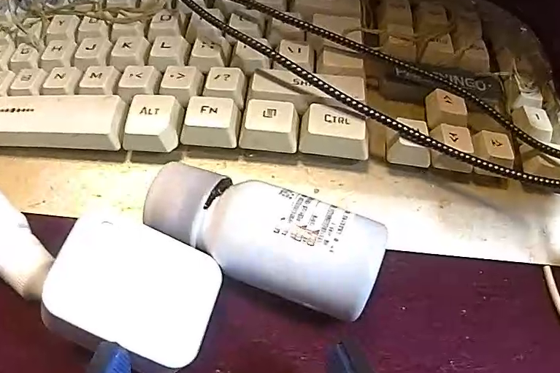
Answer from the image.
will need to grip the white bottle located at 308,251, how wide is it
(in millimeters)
31mm
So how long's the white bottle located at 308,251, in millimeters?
77mm
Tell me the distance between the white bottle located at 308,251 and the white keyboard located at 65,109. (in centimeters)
12.0cm
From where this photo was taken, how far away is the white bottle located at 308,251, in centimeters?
12.7cm
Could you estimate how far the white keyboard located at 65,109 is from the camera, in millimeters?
178mm
